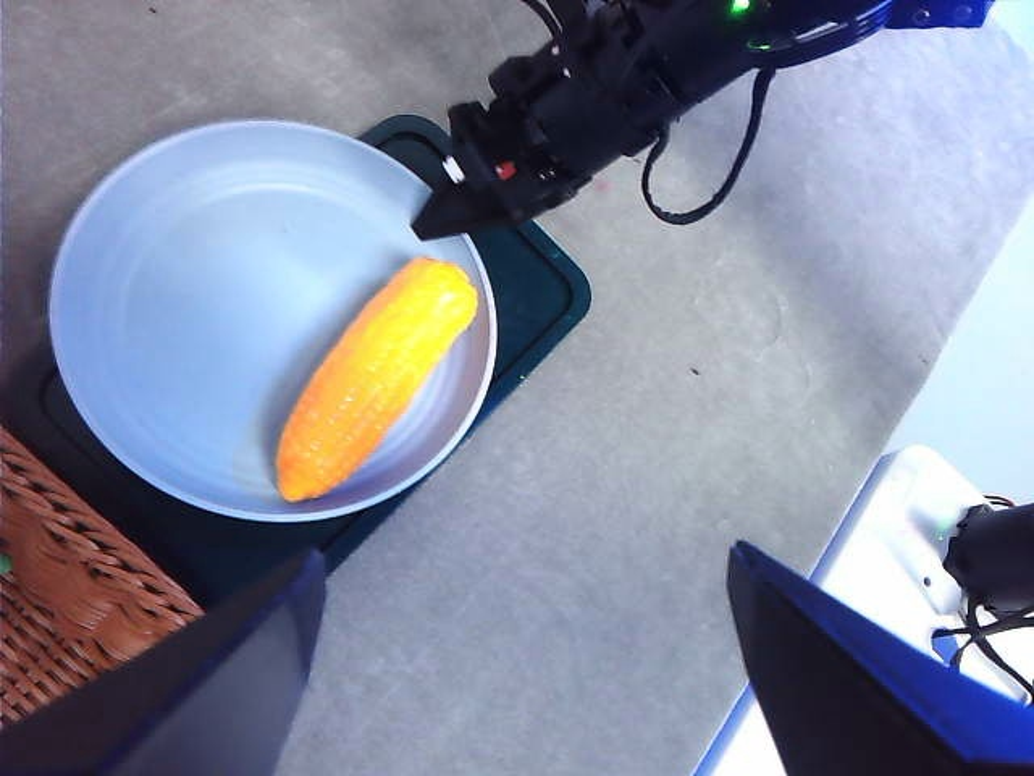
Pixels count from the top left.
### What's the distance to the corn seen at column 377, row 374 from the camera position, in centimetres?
34.0 centimetres

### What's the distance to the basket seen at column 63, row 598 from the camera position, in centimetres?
29.0 centimetres

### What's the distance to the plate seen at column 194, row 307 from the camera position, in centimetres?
36.5 centimetres

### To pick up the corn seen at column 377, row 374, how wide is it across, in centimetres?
4.6 centimetres

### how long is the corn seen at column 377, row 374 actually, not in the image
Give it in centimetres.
14.1 centimetres

